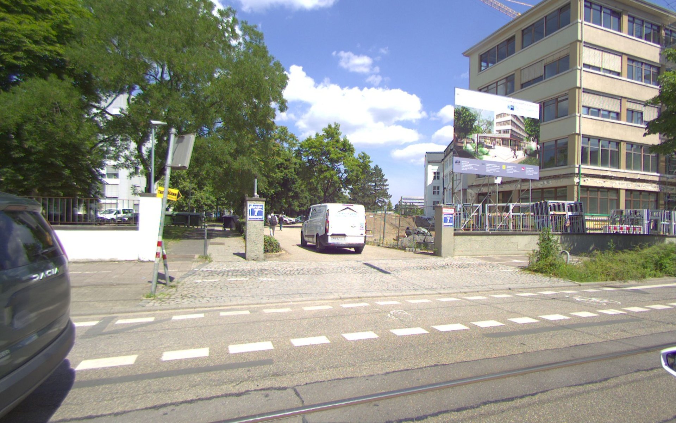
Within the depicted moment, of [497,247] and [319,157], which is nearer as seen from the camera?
[497,247]

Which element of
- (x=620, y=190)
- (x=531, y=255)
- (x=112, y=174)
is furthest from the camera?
(x=112, y=174)

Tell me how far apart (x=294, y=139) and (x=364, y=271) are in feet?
108

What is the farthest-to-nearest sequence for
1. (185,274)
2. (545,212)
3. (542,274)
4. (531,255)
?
(545,212)
(531,255)
(542,274)
(185,274)

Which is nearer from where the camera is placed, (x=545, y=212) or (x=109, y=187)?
(x=545, y=212)

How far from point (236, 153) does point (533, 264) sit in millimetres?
14211

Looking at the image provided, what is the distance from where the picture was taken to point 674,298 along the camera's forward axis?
7286 millimetres

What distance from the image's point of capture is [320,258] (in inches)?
460

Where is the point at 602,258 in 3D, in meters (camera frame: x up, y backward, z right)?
(-1.40, -11.43, 8.65)

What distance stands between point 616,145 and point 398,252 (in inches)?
1177

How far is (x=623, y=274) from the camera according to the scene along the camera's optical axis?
10.7m

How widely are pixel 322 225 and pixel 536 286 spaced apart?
7.66 metres

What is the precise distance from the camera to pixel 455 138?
48.5 feet

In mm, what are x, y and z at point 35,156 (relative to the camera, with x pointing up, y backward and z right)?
(2451, -15303, -13492)

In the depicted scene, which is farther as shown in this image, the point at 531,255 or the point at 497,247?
the point at 497,247

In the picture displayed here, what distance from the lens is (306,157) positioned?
4200cm

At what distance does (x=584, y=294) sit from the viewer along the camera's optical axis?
7484 millimetres

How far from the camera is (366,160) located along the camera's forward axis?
39.8 metres

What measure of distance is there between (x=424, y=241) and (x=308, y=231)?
557 cm

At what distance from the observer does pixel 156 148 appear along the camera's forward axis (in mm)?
14834

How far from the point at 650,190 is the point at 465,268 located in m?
35.7

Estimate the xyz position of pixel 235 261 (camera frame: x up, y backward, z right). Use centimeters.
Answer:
(-134, -1030, -313)

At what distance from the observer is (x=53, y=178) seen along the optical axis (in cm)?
1545
